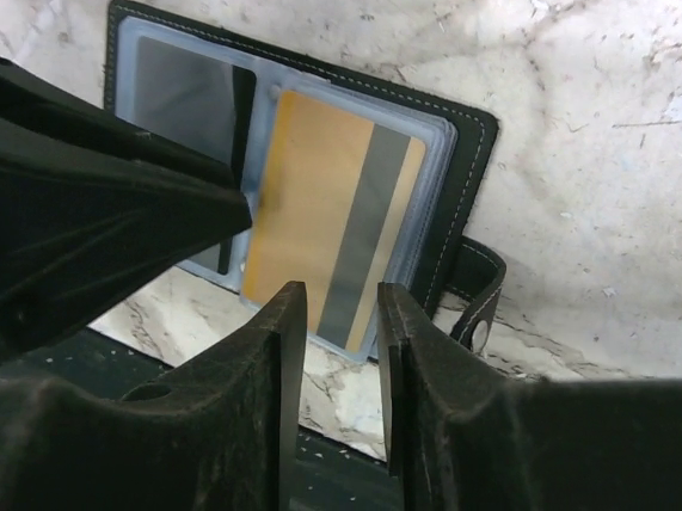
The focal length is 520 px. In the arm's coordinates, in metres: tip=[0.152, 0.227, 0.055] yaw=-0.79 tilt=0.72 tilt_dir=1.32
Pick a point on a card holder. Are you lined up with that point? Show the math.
Card holder: at (354, 153)
Going straight down, the gripper lands at: (387, 257)
Gap right in the picture ≈ -0.011 m
Gap up in the picture ≈ 0.036 m
Picture right, in the arm's axes = (cos(yaw), sin(yaw)) = (cos(-0.79), sin(-0.79)) = (0.704, -0.710)
Picture up, in the arm's axes = (-sin(yaw), cos(yaw)) = (0.710, 0.704)
Move = gap right × picture right + gap up × picture up = -0.011 × (0.704, -0.710) + 0.036 × (0.710, 0.704) = (0.018, 0.033) m
New position = tip + move = (0.152, 0.227) + (0.018, 0.033) = (0.170, 0.260) m
Distance to move = √(0.018² + 0.033²) = 0.038 m
Lined up (within 0.02 m)? 0.038 ≥ 0.02, so no
